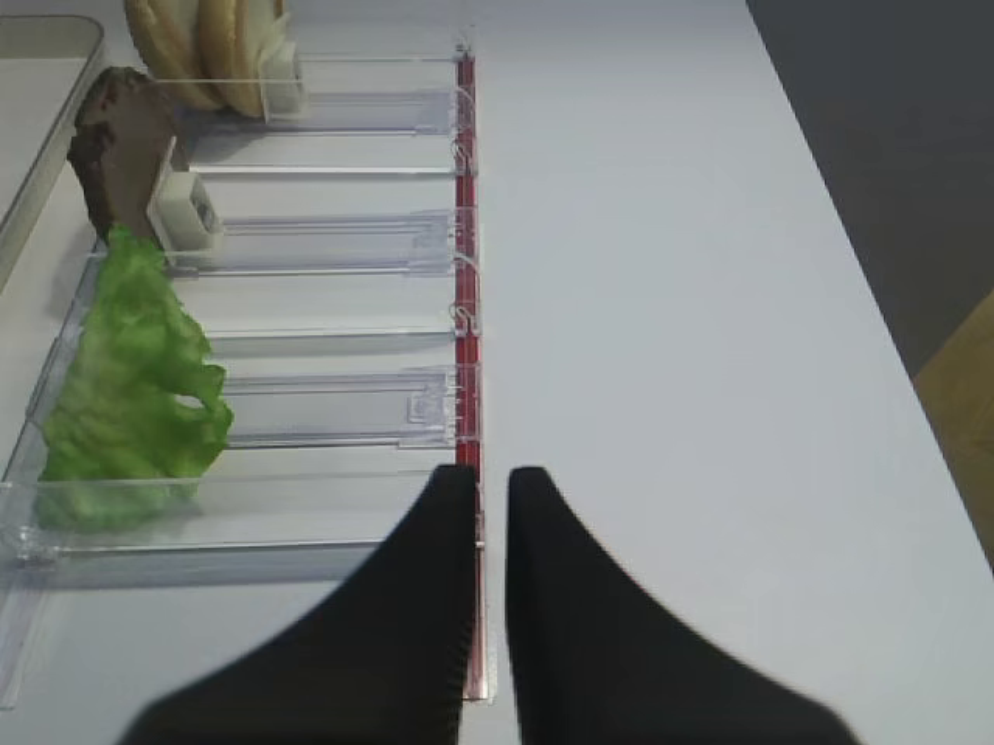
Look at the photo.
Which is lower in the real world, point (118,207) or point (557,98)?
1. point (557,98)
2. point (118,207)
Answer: 1
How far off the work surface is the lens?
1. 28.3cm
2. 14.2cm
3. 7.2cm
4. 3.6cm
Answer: 1
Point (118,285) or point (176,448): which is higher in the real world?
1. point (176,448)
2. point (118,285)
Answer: 2
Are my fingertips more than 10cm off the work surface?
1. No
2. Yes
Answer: 2
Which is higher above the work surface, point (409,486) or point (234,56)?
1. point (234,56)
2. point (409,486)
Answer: 1
